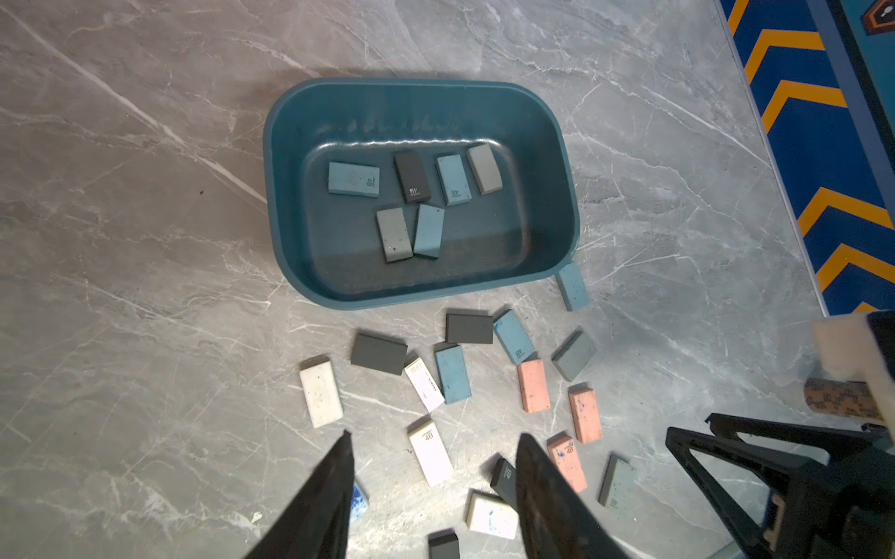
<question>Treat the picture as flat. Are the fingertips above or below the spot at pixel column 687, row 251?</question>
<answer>below</answer>
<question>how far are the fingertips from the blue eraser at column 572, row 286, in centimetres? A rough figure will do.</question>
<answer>around 27 cm</answer>
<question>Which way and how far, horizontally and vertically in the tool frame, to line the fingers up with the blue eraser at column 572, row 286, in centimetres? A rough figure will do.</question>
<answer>right 14 cm; down 7 cm</answer>
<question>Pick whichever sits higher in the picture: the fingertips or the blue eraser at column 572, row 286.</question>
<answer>the blue eraser at column 572, row 286</answer>
